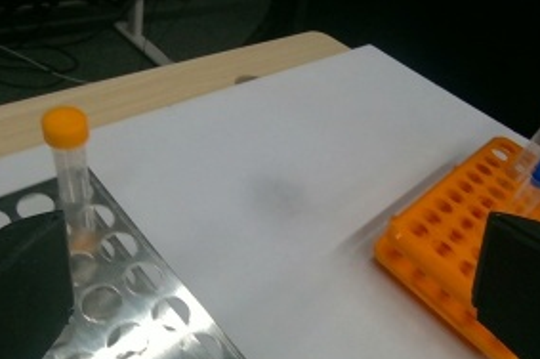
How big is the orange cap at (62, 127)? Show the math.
Real size: about 2.1 cm
Endpoints: (42, 127), (88, 127)
Size in pixels = 88 - 42 = 46 px
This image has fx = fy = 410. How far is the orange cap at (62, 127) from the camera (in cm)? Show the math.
Distance = focal length * real size / size in pixels = 410 * 2.1 / 46 = 18.7 cm
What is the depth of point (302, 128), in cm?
45.9
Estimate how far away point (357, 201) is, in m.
0.395
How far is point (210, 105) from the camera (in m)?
0.454
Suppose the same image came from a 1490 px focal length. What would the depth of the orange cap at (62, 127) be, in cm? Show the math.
Distance = focal length * real size / size in pixels = 1490 * 2.1 / 46 = 68.0 cm
